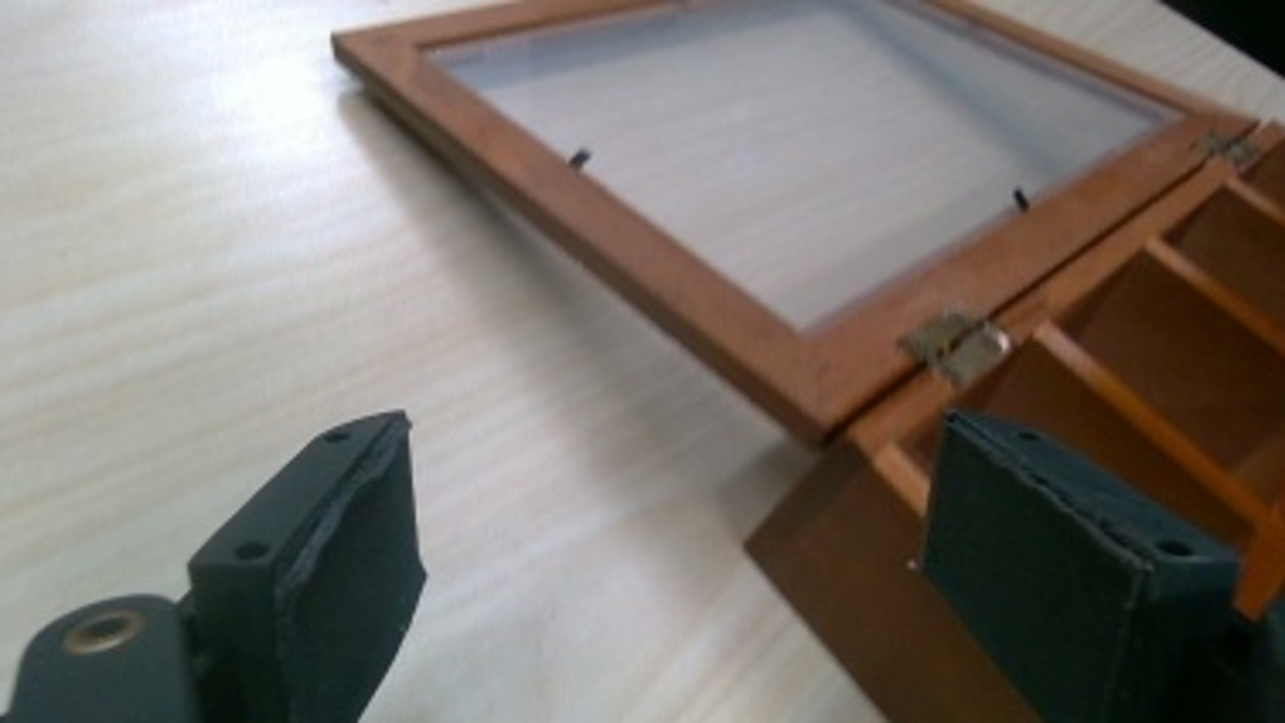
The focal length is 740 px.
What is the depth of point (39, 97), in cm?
20.5
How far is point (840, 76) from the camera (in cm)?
31.4
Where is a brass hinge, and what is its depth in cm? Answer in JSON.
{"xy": [959, 342], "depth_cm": 15.6}
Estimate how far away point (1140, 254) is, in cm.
19.3
